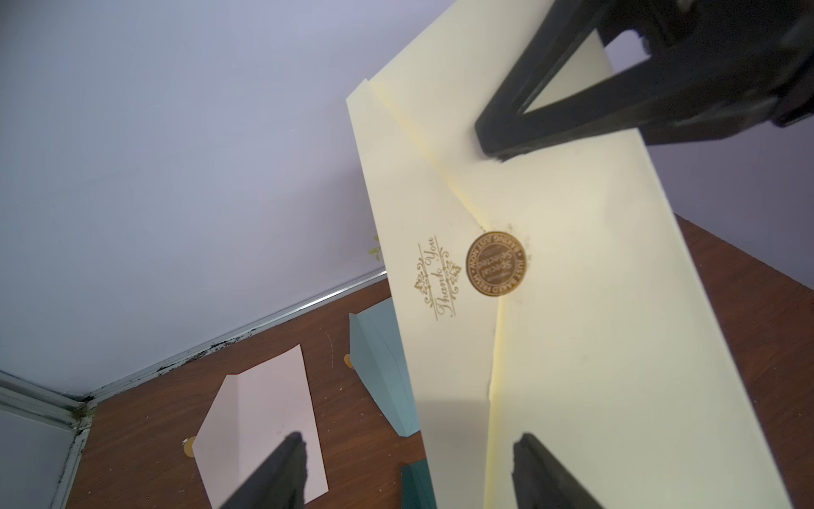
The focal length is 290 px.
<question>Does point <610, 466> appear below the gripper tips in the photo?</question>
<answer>yes</answer>
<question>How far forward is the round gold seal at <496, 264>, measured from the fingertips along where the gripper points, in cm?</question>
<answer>4.7</answer>
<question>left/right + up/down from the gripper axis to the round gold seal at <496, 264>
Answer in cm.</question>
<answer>3.7 right, 3.7 up</answer>
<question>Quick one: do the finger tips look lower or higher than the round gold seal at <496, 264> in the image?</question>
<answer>lower</answer>
